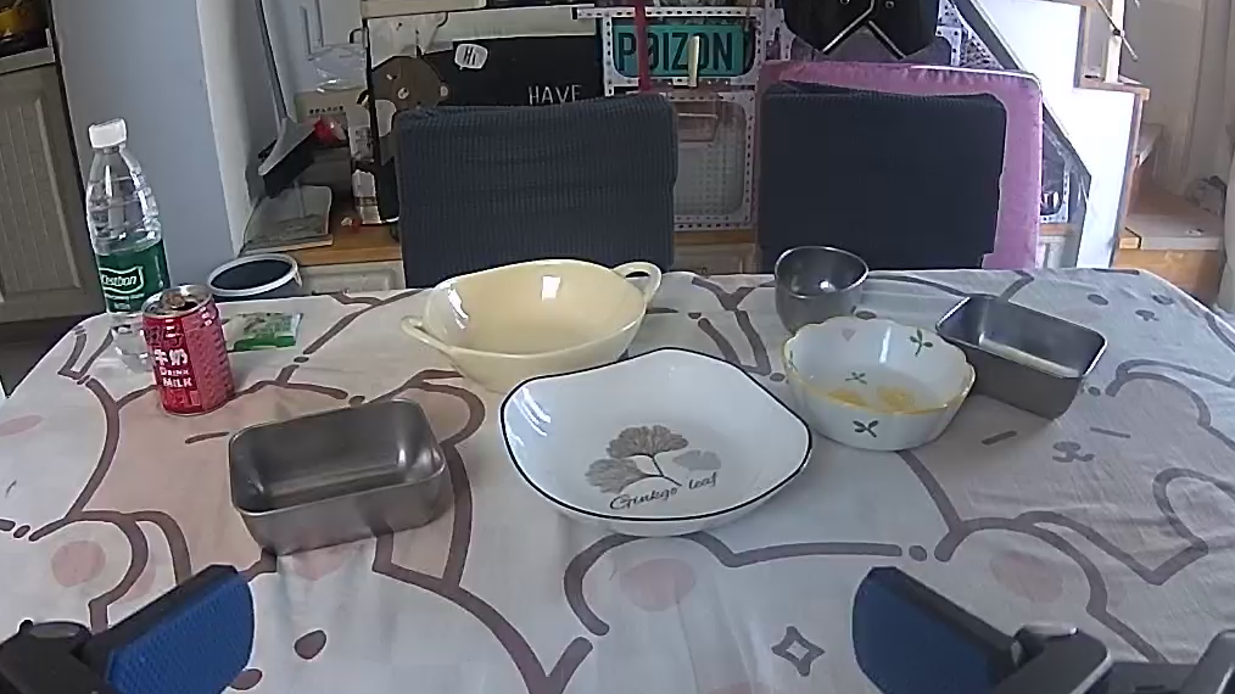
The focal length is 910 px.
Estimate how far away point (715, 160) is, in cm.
237.6
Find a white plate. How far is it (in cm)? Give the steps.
Pixel: (653, 443)
Edges: (523, 476), (791, 412)
Apparent size = √((791 - 523)² + (476 - 412)²) = 276 px
Actual size ≈ 19.4 cm
Depth = focal length · actual size / apparent size = 910 · 19.4 / 276 = 64.0 cm
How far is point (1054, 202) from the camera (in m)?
2.432
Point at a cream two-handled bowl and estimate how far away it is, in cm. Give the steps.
Pixel: (538, 317)
Edges: (428, 345), (652, 296)
Apparent size = √((652 - 428)² + (345 - 296)²) = 229 px
Actual size ≈ 19.2 cm
Depth = focal length · actual size / apparent size = 910 · 19.2 / 229 = 76.3 cm
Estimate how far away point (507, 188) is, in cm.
124.4
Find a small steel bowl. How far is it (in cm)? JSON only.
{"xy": [815, 279], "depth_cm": 85.3}
